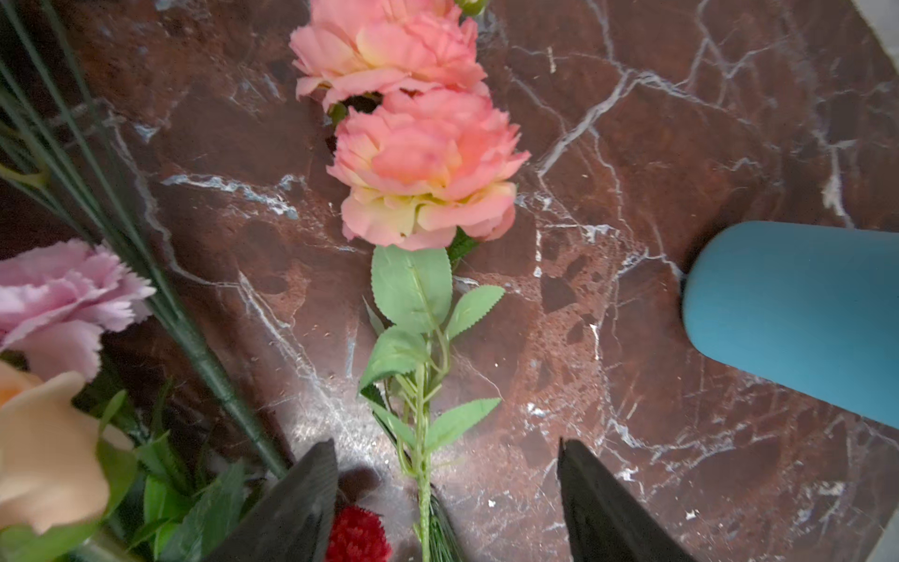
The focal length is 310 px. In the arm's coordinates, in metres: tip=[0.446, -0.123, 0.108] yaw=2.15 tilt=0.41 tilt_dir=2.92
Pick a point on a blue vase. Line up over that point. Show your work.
Blue vase: pixel (788, 316)
Spot straight below the gripper: (413, 374)
Offset right in the image ≈ 0.208 m
Offset up in the image ≈ 0.015 m
Image right, in the arm's axes = (cos(yaw), sin(yaw)) = (cos(2.15), sin(2.15)) = (-0.547, 0.837)
Image up, in the arm's axes = (-sin(yaw), cos(yaw)) = (-0.837, -0.547)
Move = offset right × image right + offset up × image up = 0.208 × (-0.547, 0.837) + 0.015 × (-0.837, -0.547) = (-0.126, 0.166) m
Target = tip + move = (0.446, -0.123) + (-0.126, 0.166) = (0.320, 0.043) m
Length of the move = √((-0.126)² + 0.166²) = 0.208 m
Already lined up (within 0.02 m)? 0.208 ≥ 0.02, so no
